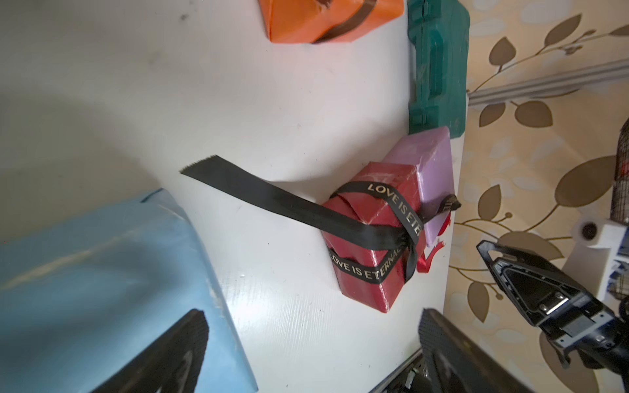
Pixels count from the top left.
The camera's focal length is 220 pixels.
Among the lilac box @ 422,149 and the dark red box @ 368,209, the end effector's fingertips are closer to the dark red box.
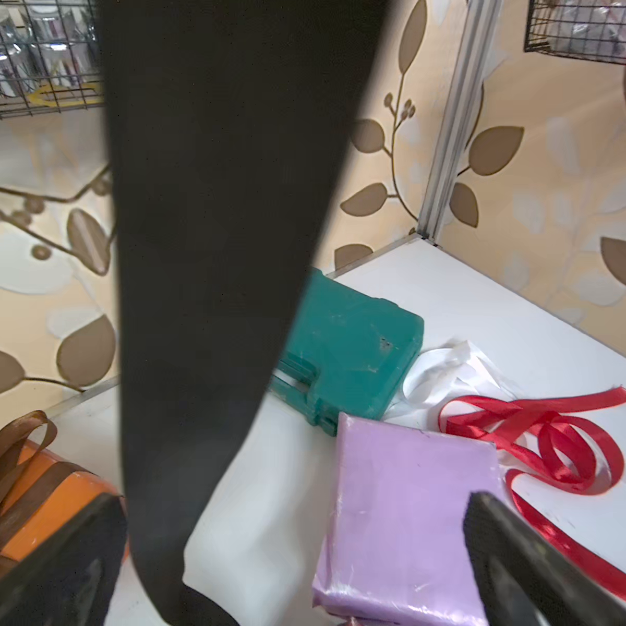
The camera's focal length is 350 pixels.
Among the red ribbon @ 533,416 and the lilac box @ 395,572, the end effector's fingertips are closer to the lilac box.
